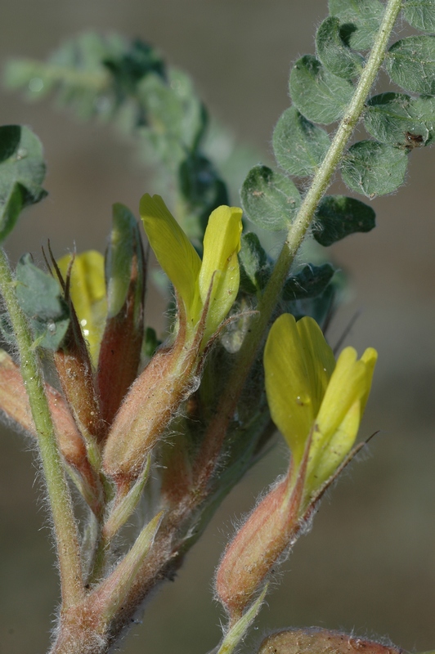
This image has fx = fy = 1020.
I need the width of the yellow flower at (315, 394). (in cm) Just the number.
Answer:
0.7
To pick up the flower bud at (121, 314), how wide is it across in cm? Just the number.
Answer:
0.3
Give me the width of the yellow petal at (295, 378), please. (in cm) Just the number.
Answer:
0.4
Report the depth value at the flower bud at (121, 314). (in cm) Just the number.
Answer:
8.5
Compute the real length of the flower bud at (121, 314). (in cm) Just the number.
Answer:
1.8
